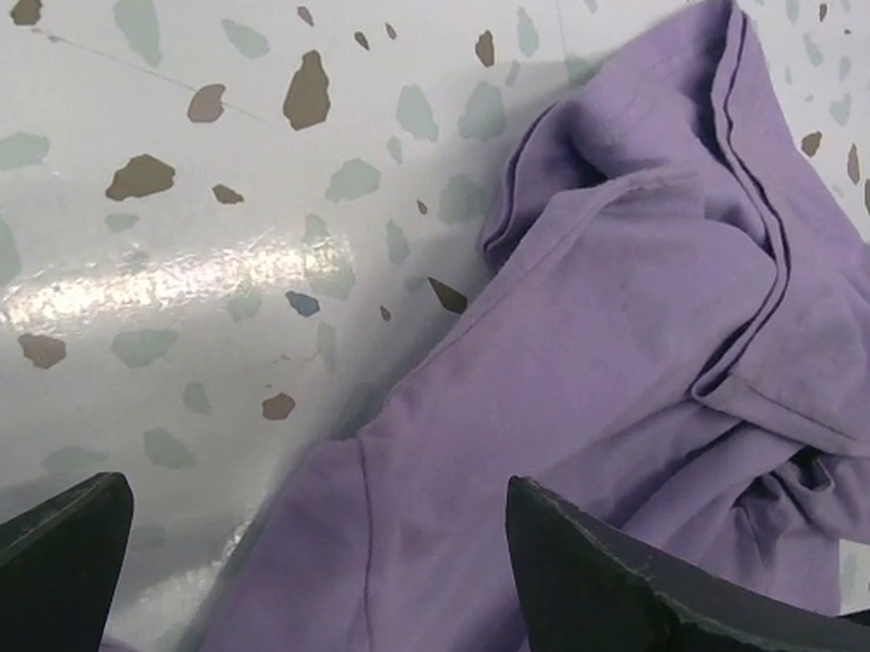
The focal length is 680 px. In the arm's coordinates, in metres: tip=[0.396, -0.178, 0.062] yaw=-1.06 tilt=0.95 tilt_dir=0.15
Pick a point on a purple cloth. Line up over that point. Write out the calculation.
Purple cloth: at (675, 351)
Where the gripper would land: (242, 466)
Gap right in the picture ~ 0.126 m
Gap up in the picture ~ 0.035 m
Picture right, in the arm's axes = (cos(yaw), sin(yaw)) = (cos(-1.06), sin(-1.06)) = (0.489, -0.872)
Picture up, in the arm's axes = (-sin(yaw), cos(yaw)) = (0.872, 0.489)
Move = gap right * picture right + gap up * picture up = 0.126 * (0.489, -0.872) + 0.035 * (0.872, 0.489) = (0.092, -0.093) m
Goal = tip + move = (0.396, -0.178) + (0.092, -0.093) = (0.488, -0.271) m
Distance to move = sqrt(0.092**2 + (-0.093)**2) = 0.131 m
Lined up already (within 0.02 m)? 0.131 >= 0.02, so no
